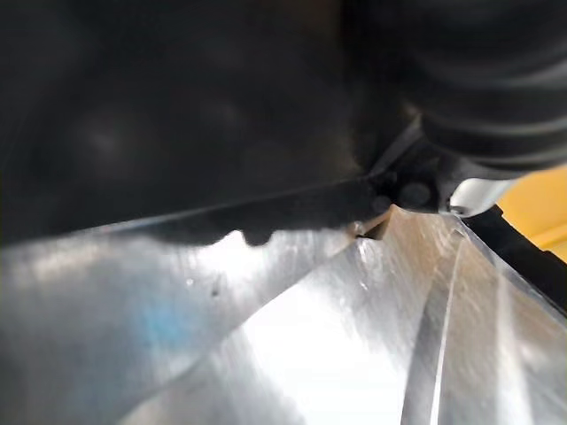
Which has more distance from the camera: pixel (38, 222) or pixel (12, 49)? Answer: Pixel (38, 222).
Estimate the distance that separates pixel (42, 145) and pixel (402, 401). Give it in inches. Answer: 4.3 inches.
Give the depth of pixel (104, 125) relative to the camera. Give it in inches. Answer: 2.7 inches.
Of pixel (402, 401) and pixel (118, 333), is the latter farther from the camera? Yes or no? Answer: No.
What is the distance between the camera and pixel (57, 88)? Give it in inches. Answer: 2.3 inches.
Depth estimate for pixel (42, 145), please. Give it in inches. Answer: 2.4 inches.
Determine the distance from pixel (12, 49) to pixel (38, 222). Give it in inches. Answer: 2.0 inches.
